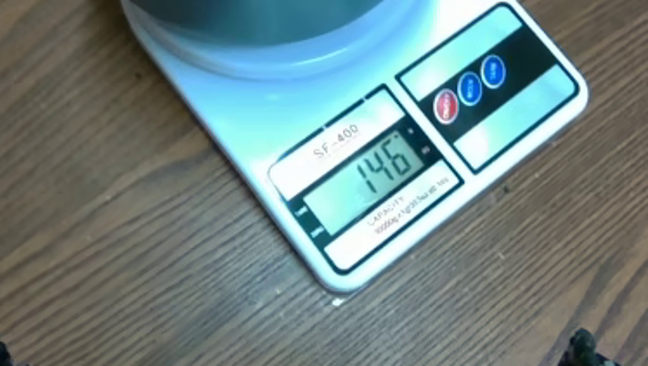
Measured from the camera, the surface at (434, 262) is 25 centimeters away.
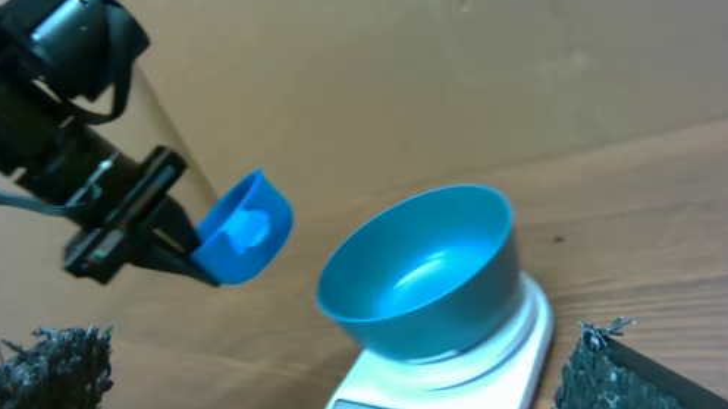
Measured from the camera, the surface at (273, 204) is 35 centimeters away.
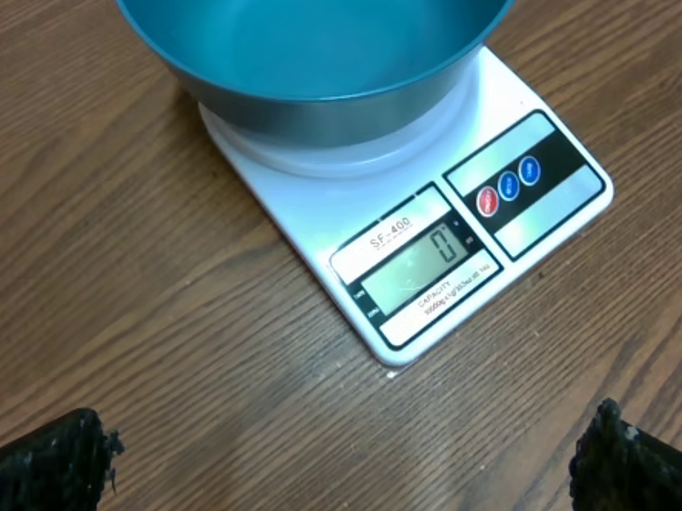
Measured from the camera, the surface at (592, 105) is 29 centimeters away.
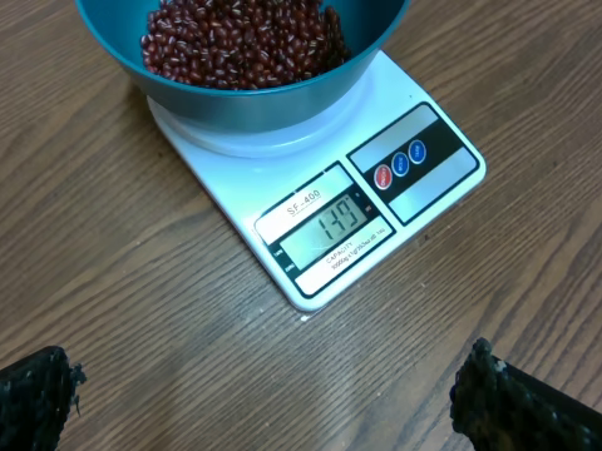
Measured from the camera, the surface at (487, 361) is 9 centimeters away.
